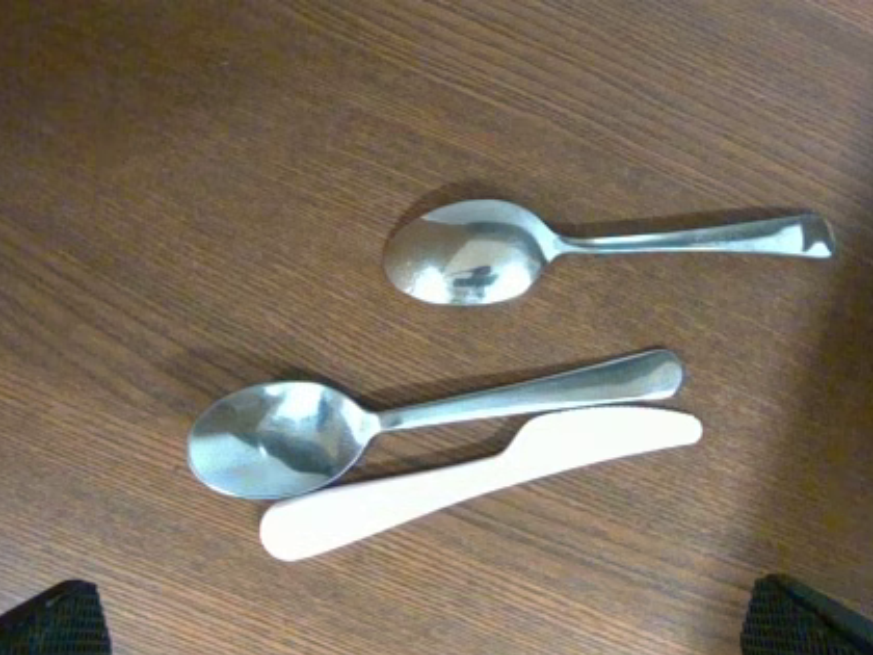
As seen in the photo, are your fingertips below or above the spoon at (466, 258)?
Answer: Below.
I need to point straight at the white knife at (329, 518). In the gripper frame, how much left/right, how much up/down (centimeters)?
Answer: 3.8 cm left; 8.6 cm down.
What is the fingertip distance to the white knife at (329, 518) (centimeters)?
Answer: 16.2 cm.
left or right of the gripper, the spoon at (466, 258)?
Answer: Right.
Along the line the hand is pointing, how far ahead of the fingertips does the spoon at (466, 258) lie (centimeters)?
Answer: 18.8 cm.
